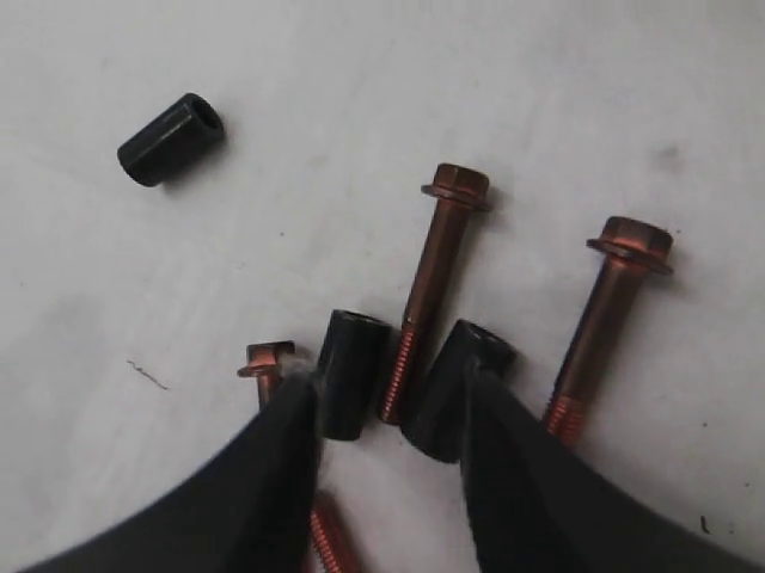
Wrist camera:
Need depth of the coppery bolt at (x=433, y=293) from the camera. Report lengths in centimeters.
It's 16.3 centimeters away.

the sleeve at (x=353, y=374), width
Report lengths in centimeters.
Approximately 1.8 centimeters.

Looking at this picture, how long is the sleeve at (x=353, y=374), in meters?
It comes to about 0.035 meters.

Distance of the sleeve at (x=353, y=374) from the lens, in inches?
It's 6.4 inches away.

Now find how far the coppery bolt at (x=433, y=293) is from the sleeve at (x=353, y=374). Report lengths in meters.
~0.032 meters

